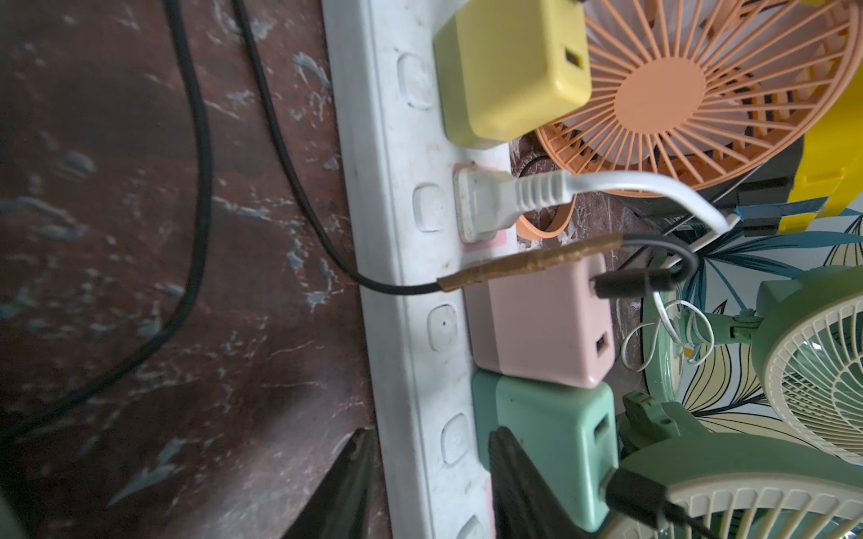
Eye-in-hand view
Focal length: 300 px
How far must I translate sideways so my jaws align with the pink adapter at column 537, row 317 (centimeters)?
Approximately 4 cm right.
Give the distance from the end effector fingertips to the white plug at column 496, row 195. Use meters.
I'd put it at 0.08 m.
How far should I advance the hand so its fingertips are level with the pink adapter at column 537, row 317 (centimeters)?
The pink adapter at column 537, row 317: 2 cm.
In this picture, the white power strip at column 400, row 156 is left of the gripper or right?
Left, as far as I can tell.
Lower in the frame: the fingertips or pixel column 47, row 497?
Pixel column 47, row 497 is lower in the frame.
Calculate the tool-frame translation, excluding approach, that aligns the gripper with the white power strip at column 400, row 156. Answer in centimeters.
You'd move 1 cm left and 7 cm up.
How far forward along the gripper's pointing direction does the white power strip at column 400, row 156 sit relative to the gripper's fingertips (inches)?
2 in more.
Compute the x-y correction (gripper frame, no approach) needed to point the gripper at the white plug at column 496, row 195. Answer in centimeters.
The gripper should go 2 cm right and 6 cm up.
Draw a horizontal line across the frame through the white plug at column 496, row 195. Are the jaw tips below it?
Yes.
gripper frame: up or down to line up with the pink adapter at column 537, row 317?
It's up.
